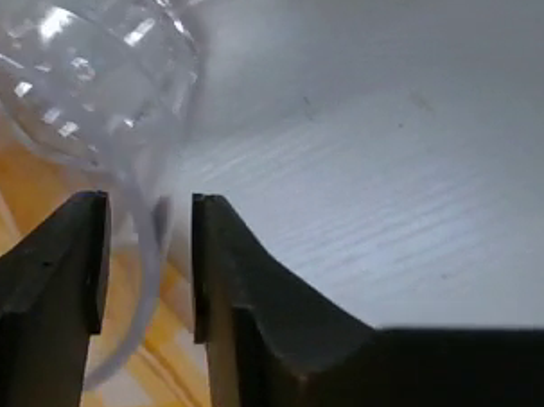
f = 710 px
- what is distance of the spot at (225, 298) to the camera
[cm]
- It's about 9.5 cm away.
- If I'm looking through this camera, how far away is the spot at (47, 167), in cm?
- It's 19.6 cm away.
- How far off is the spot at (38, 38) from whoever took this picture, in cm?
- Roughly 16.8 cm from the viewpoint.
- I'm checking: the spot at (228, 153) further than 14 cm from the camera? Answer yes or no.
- Yes
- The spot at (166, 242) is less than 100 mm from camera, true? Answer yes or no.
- No
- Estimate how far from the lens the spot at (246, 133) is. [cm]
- It's about 19.9 cm away.
